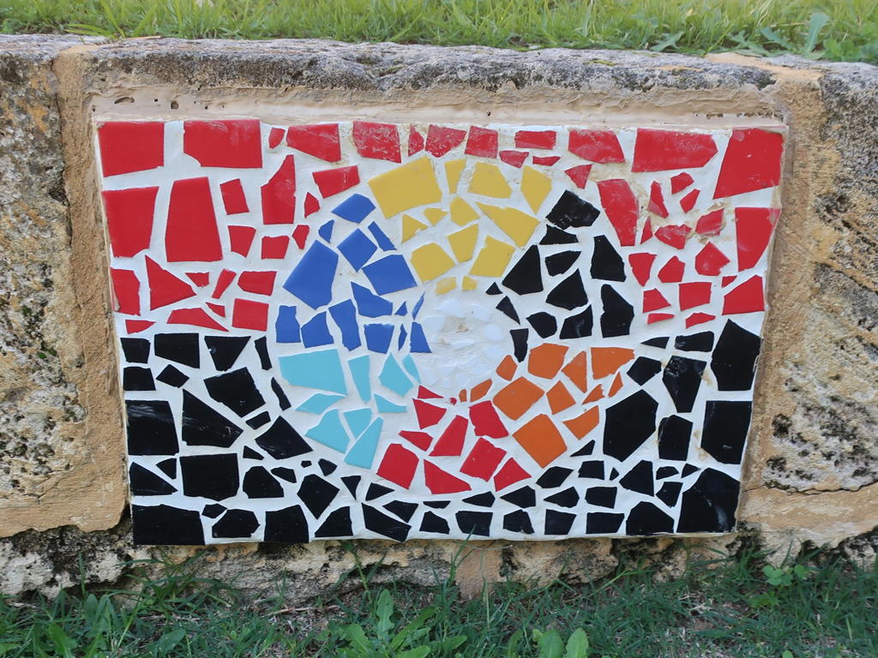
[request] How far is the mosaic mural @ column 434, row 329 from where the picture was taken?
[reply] 0.994 meters
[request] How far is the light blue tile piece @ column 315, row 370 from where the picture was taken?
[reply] 0.995 meters
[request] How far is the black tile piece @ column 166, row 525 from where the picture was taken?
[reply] 1.027 meters
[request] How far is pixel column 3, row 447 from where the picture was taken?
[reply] 1.003 meters
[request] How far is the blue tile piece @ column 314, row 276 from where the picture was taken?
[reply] 0.972 meters
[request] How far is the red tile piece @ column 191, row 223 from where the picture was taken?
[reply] 0.948 meters
